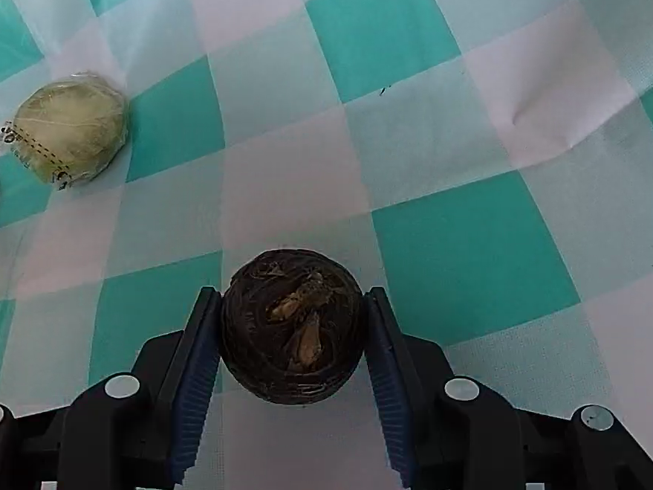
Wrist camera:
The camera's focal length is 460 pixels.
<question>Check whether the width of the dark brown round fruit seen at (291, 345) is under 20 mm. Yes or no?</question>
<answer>no</answer>
